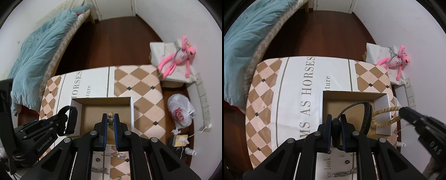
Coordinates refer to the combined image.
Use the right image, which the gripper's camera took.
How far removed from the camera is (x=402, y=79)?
64.5cm

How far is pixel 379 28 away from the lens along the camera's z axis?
2.805 ft

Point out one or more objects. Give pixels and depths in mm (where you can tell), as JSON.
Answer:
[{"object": "bench", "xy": [264, 85], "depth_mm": 226}, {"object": "black watch band", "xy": [366, 118]}, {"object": "cardboard box", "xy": [326, 111], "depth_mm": 236}]

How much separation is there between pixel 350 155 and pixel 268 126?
10.37 inches

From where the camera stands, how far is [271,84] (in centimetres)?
23.3

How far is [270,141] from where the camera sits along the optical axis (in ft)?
0.561

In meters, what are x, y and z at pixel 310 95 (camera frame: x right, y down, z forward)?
(-0.071, 0.015, 0.247)

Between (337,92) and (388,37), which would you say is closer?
(337,92)

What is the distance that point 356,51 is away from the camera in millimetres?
988

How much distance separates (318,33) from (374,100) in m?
1.163

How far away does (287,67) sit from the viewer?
26.3cm

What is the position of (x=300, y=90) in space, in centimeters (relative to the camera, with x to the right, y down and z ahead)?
(-10.2, 0.0, 24.6)

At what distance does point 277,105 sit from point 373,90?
1.063 feet

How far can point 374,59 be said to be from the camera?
702 mm

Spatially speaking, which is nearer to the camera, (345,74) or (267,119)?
(267,119)

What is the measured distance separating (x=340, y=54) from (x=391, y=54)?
562 millimetres

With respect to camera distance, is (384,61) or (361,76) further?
(384,61)
